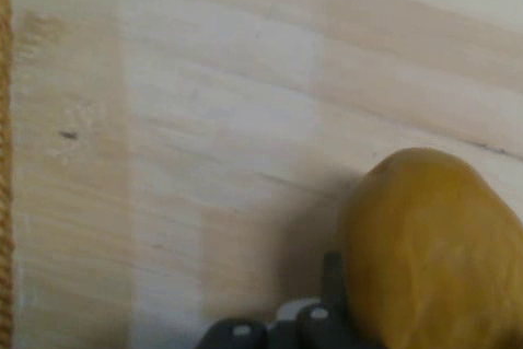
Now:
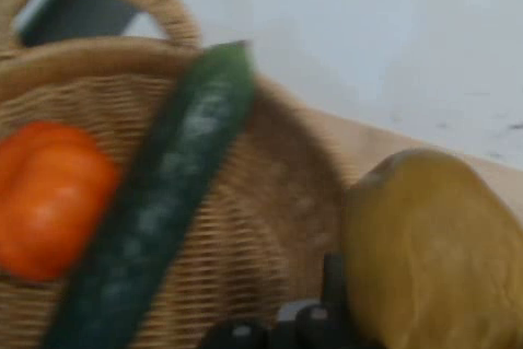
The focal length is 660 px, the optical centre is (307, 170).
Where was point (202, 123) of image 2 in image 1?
out of view
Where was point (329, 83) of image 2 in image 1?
out of view
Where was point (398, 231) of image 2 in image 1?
moved
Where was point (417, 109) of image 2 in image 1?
out of view
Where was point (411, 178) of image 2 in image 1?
moved
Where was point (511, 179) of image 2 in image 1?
out of view
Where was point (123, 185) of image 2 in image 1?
out of view
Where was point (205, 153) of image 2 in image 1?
out of view
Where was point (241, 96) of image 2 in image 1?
out of view
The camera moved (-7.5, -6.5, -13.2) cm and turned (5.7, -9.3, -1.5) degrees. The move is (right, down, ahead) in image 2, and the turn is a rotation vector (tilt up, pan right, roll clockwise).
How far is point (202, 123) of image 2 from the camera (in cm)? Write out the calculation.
In image 1: out of view, so can't triangulate
Depth by eye ≈ 29.1 cm
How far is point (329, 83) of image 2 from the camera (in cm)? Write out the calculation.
In image 1: out of view, so can't triangulate
Depth by eye ≈ 40.4 cm
